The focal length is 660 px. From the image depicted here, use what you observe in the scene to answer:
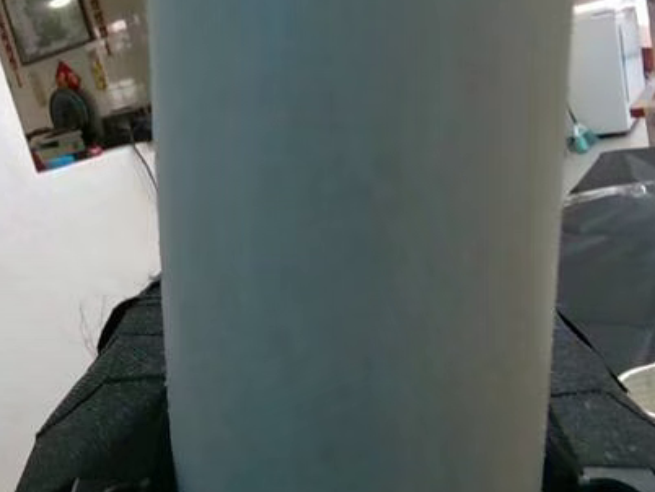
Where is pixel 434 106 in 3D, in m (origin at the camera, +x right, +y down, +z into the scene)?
(0.010, -0.013, 0.063)

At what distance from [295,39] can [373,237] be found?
0.84 inches

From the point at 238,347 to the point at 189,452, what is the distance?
0.01m

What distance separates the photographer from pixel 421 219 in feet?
0.22

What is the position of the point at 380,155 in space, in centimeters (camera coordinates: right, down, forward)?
(0.5, -0.9, 6.5)

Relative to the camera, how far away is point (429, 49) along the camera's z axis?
61 millimetres

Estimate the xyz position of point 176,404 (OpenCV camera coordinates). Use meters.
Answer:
(-0.014, 0.015, 0.062)

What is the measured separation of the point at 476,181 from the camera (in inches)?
2.64

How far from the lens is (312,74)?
0.200ft

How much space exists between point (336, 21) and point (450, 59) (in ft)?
0.04

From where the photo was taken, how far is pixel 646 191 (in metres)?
0.93

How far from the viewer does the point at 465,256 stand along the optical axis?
7.0cm

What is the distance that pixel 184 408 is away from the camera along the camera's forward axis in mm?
61

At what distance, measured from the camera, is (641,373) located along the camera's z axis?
502 millimetres

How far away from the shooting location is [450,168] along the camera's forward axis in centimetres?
6.6
